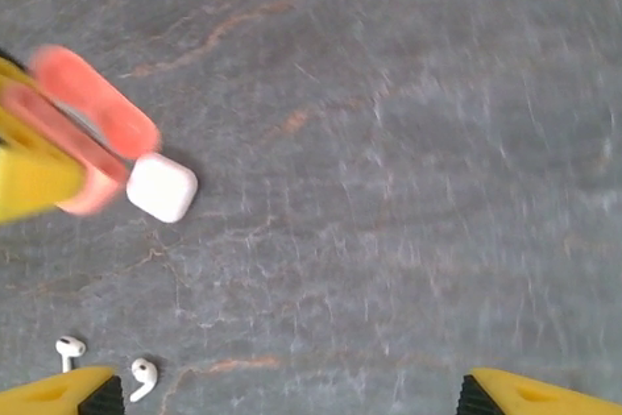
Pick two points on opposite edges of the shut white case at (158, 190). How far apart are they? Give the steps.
Physical size ≈ 4.3 cm
Endpoints: (147, 212), (174, 162)
Size in the image = √((174 - 147)² + (212 - 162)²) = 57 px
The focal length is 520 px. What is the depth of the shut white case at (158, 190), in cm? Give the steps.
Depth = focal length × physical size / size in the image = 520 × 4.3 / 57 = 39.2 cm
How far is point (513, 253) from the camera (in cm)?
29.3
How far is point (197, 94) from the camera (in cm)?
42.0
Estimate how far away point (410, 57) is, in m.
0.34
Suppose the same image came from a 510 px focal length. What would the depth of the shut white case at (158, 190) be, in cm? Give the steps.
Depth = focal length × physical size / size in the image = 510 × 4.3 / 57 = 38.5 cm
